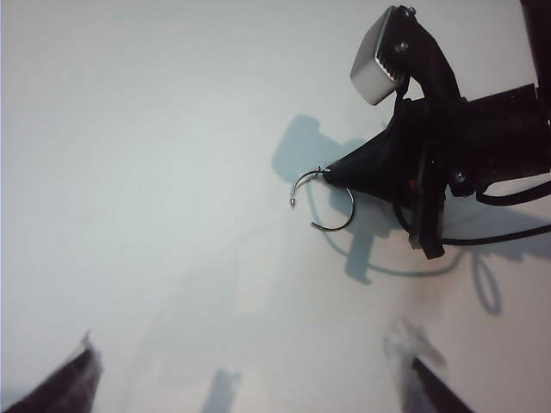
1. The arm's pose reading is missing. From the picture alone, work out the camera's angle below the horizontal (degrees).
55
